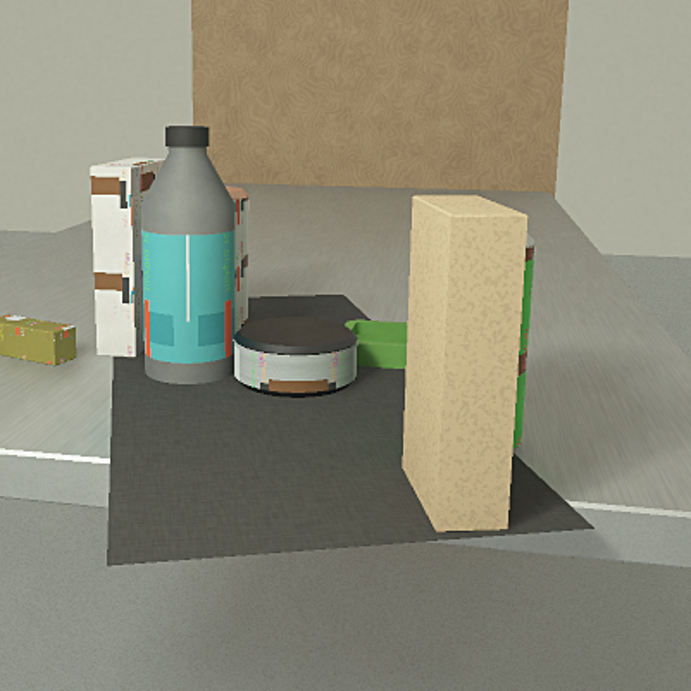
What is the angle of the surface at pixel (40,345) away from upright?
0°
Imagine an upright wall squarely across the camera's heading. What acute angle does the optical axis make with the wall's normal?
16°
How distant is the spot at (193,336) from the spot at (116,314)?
89 millimetres
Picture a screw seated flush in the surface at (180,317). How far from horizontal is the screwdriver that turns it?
0°
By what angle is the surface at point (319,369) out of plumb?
0°
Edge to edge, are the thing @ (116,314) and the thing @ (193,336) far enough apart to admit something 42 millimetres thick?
No
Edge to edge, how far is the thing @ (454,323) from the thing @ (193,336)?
182 millimetres
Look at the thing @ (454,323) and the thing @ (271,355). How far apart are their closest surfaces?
118 millimetres
